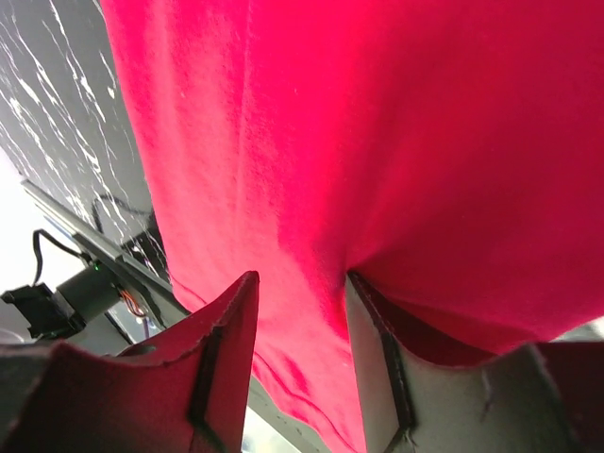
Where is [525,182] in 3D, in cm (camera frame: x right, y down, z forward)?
(5.0, -1.1, 8.4)

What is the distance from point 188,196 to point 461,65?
0.148 meters

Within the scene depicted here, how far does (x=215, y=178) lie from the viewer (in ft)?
0.541

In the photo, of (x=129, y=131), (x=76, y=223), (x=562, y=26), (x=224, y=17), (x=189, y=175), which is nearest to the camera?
(x=562, y=26)

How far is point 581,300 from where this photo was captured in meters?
0.089

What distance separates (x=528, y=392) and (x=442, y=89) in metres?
0.069

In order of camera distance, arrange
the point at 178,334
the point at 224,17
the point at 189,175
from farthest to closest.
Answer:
the point at 189,175, the point at 224,17, the point at 178,334

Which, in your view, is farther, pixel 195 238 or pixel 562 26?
pixel 195 238

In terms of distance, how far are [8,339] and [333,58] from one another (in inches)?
17.12

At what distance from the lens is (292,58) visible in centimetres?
10.1

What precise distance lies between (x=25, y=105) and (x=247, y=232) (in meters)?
0.305

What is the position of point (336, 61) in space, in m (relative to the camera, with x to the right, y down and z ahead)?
(0.008, -0.043, 0.094)

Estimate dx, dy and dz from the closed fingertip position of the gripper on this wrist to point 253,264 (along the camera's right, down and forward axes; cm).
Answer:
(-2.4, -0.2, 3.5)

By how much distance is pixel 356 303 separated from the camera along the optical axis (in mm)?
122

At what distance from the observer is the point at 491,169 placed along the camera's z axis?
3.44 inches

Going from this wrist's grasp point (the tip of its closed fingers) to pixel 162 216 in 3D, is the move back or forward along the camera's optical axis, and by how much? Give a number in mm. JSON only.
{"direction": "forward", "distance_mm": 78}

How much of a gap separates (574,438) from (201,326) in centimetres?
7.7

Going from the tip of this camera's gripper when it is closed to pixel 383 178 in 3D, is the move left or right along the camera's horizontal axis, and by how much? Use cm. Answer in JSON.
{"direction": "right", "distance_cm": 2.4}

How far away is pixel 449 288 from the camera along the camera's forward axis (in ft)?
0.370

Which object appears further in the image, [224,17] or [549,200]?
[224,17]

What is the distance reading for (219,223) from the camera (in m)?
0.185

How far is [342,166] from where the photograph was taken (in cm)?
11.2

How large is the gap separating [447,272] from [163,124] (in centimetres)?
13.5

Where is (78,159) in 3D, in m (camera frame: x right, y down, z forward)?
(-0.196, -0.062, 0.317)

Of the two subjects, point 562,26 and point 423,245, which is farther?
point 423,245

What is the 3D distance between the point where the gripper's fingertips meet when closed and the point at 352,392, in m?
0.084

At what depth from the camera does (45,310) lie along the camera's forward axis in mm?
425
